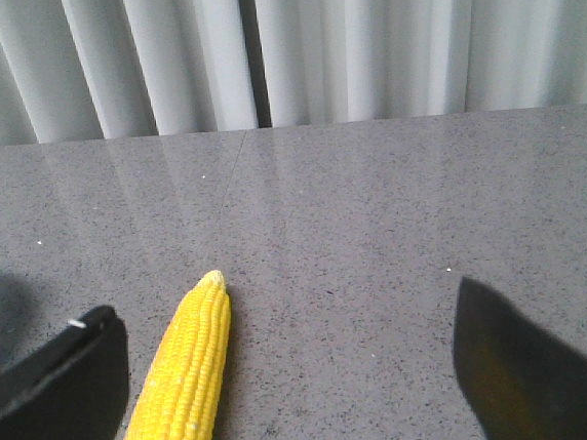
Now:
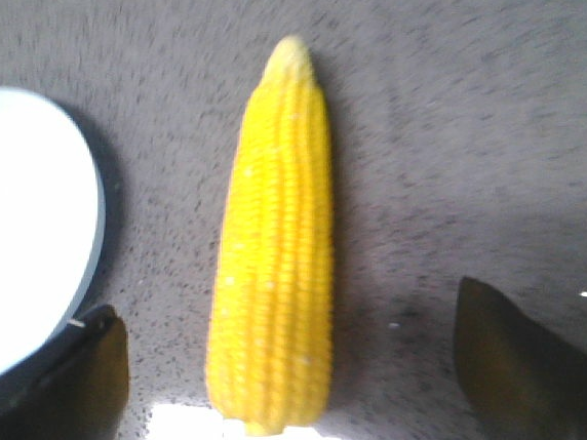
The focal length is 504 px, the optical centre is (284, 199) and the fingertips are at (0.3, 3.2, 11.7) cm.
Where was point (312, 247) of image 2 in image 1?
[210, 367]
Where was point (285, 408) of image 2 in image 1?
out of view
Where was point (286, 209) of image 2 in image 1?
[197, 344]
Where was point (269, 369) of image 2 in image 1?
[169, 428]
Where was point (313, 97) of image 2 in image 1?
[224, 296]
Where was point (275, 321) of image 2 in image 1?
[178, 401]
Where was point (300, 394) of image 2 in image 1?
out of view
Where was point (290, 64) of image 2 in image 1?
[214, 279]
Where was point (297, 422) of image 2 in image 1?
out of view
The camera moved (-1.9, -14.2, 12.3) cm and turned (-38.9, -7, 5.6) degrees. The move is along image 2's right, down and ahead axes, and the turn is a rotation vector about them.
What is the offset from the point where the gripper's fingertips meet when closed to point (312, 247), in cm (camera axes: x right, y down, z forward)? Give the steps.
In image 1: (210, 367)
Lens distortion: small
Without the rotation = (210, 367) rotated by (38.9, 7, -5.6) degrees = (273, 15)
Parallax in y = 15 - 247 = -232 px
Pixels from centre = 15 - 199 = -184 px
Depth = (focal length * move down - pixels from centre * move ahead) / parallax = (504 * (-14.2) - (-184) * 12.3) / (-232) = (-7156.8 - (-2263.2)) / (-232) = -4893.6 / (-232) = 21.1 cm
Right of the camera = (x - centre x) * depth / focal length = (312 - 284) * 21.1 / 504 = 1.2 cm
Down from the camera = (y - centre y) * depth / focal length = (247 - 199) * 21.1 / 504 = 2.0 cm
From the fingertips = (right, down, depth) - fingertips = (1.2, 2.0, 21.1) - (0.3, 3.2, 11.7) = (0.9, -1.2, 9.4) cm
Between the fingers? no
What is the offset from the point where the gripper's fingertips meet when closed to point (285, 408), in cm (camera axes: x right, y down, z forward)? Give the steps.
In image 1: out of view, so can't triangulate
Depth by eye ≈ 18.9 cm
Right of the camera = (x - centre x) * depth / focal length = (285 - 284) * 18.9 / 504 = 0.0 cm
Down from the camera = (y - centre y) * depth / focal length = (408 - 199) * 18.9 / 504 = 7.8 cm
From the fingertips = (right, down, depth) - fingertips = (0.0, 7.8, 18.9) - (0.3, 3.2, 11.7) = (-0.3, 4.6, 7.2) cm
Between the fingers? no
